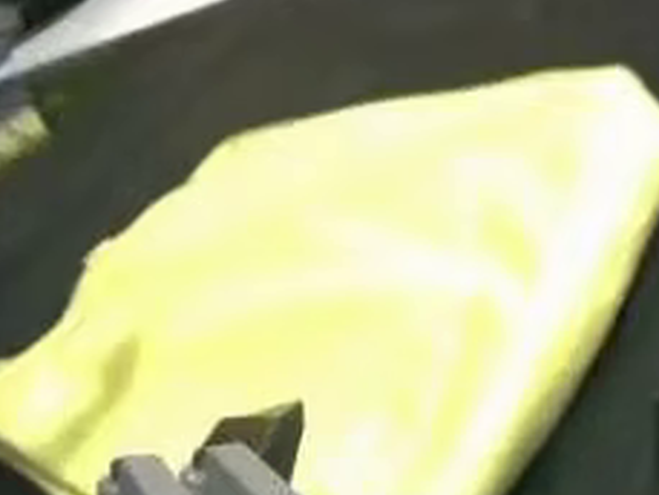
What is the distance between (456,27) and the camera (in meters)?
0.523

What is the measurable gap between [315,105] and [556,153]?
11.49 inches

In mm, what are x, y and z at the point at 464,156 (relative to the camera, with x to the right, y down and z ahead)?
(46, -31, 314)

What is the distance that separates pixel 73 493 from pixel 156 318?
67 mm

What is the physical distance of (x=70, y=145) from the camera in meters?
0.831

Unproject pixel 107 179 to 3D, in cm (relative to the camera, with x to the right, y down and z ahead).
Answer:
(-15.4, -4.9, 68.9)

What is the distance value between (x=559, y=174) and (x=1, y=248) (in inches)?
20.57

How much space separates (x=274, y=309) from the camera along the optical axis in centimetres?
32.1

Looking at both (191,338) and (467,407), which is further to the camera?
(191,338)

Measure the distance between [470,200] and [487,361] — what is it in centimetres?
7.0

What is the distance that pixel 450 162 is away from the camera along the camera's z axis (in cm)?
31.8

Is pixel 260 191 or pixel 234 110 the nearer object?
pixel 260 191

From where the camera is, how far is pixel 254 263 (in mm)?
352

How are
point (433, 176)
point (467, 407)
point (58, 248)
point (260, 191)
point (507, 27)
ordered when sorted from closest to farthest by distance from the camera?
point (467, 407), point (433, 176), point (260, 191), point (507, 27), point (58, 248)

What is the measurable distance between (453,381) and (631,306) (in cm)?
6.5

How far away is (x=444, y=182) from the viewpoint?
0.312 meters

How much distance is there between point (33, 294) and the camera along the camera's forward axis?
590 millimetres

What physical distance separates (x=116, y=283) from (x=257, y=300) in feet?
0.321

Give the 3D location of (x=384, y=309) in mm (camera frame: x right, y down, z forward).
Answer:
(17, 18, 285)

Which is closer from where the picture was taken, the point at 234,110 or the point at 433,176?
the point at 433,176

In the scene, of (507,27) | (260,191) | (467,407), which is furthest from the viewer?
(507,27)

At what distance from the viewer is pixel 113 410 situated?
342mm

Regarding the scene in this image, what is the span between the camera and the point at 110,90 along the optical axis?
35.71 inches
